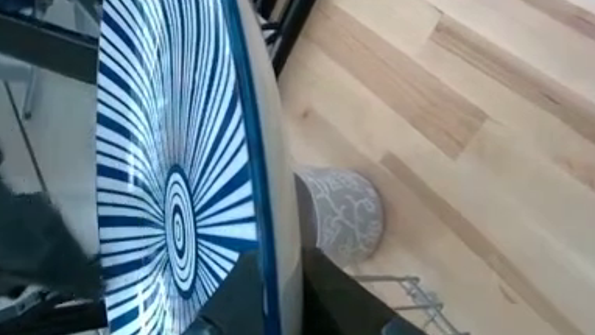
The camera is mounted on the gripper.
| lens-to-spot at (489, 257) distance | 40.0 centimetres. |
| the spot at (549, 259)/the spot at (334, 281) closer to camera | The spot at (334, 281). |
| farthest of the spot at (203, 275) and the spot at (346, 242) | The spot at (346, 242). |
| camera-to-spot at (563, 270) distance | 36.3 centimetres. |
| sensor-to-spot at (528, 139) distance | 38.3 centimetres. |
| the spot at (489, 257) / the spot at (528, 139) distance | 9.2 centimetres. |
| the spot at (346, 242)–the spot at (549, 259) distance | 14.5 centimetres. |
